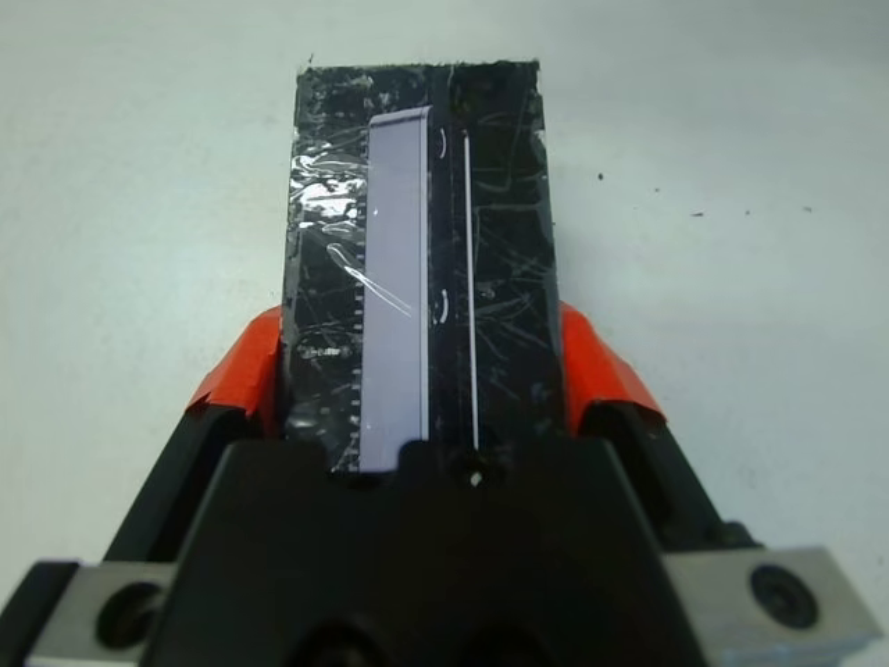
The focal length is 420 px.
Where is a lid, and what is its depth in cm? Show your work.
Position in the image: (416, 250)
Edges: (286, 271), (553, 261)
Apparent size = √((553 − 286)² + (271 − 261)²) = 267 px
True size ≈ 6.5 cm
Depth = focal length × true size / apparent size = 420 × 6.5 / 267 = 10.2 cm
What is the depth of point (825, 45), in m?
0.172
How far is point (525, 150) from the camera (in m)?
0.105
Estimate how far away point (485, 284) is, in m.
0.098
